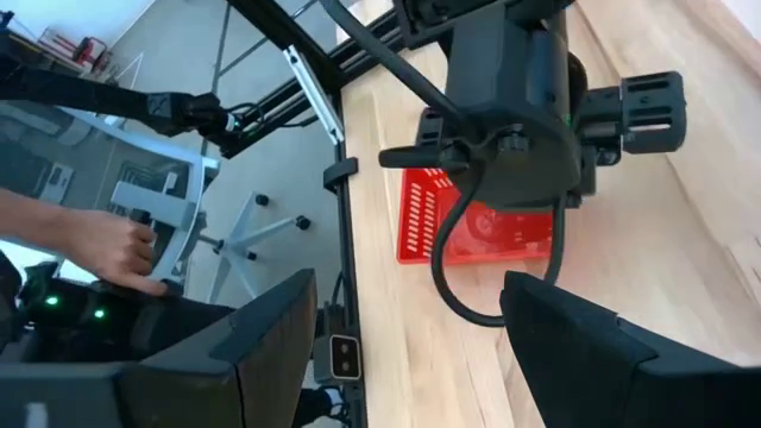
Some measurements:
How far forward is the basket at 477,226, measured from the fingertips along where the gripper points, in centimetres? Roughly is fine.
Approximately 28 cm.

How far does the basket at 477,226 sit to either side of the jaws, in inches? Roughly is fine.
Right 4 in.

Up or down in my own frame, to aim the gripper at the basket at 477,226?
Down.

